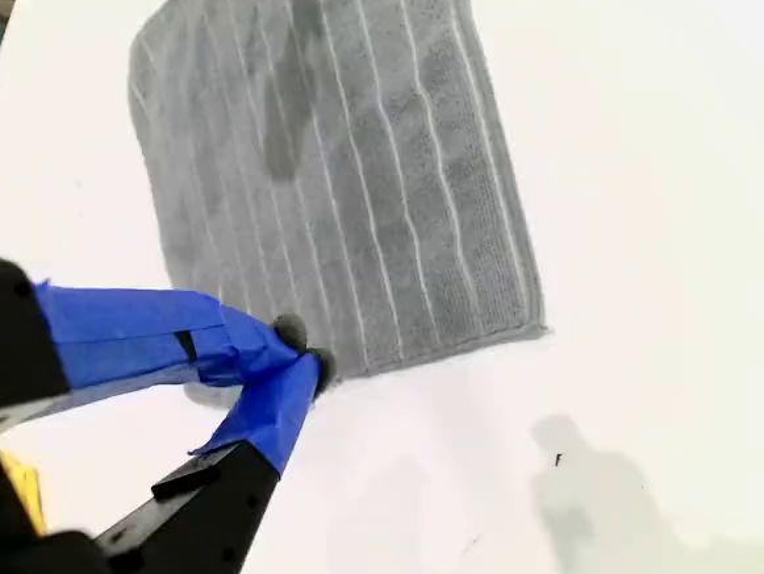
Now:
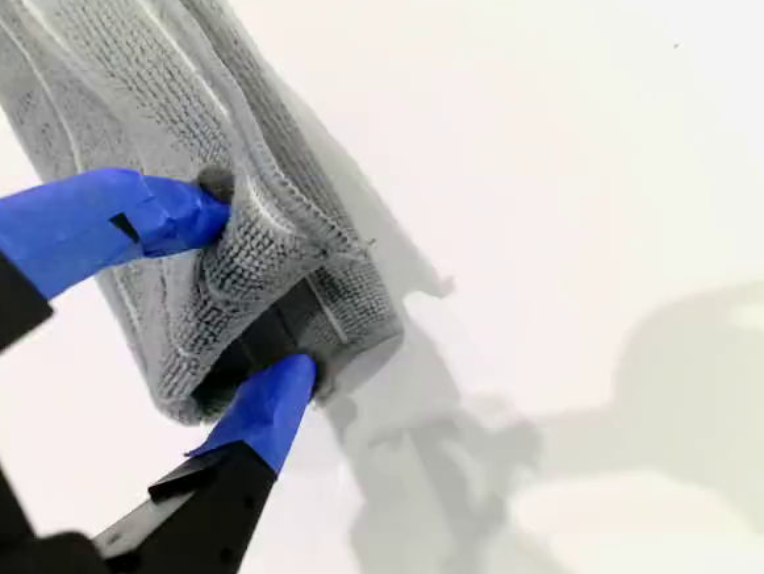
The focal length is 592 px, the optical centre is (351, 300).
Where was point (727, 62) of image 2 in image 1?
out of view
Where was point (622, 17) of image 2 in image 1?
out of view
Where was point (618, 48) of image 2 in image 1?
out of view
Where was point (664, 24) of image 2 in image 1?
out of view
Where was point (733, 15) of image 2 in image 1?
out of view
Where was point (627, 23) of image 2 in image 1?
out of view
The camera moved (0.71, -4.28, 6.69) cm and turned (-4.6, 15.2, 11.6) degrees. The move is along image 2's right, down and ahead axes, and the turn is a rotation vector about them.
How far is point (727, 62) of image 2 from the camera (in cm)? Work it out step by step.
Match in image 1: out of view, so can't triangulate
Depth ≈ 12.9 cm
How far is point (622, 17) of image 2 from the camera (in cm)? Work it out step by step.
Match in image 1: out of view, so can't triangulate
Depth ≈ 13.6 cm
